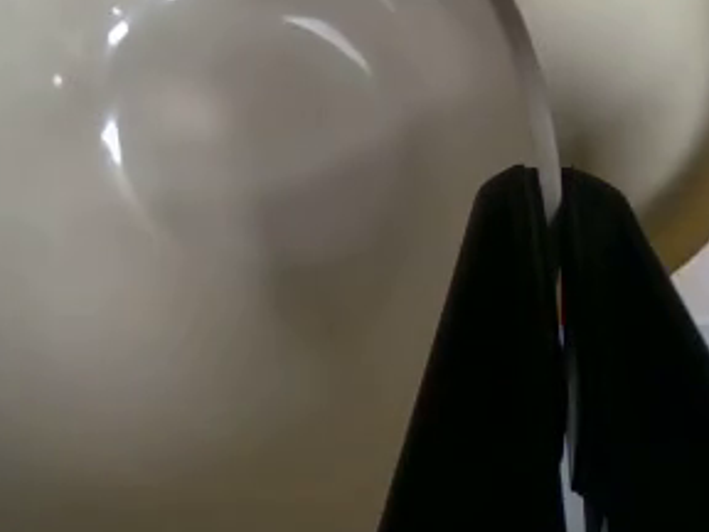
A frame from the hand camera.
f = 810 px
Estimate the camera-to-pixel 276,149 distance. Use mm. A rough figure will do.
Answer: 187 mm
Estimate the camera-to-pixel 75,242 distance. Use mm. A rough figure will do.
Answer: 197 mm
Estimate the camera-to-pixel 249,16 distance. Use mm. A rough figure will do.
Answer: 181 mm
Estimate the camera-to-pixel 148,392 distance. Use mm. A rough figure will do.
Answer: 193 mm
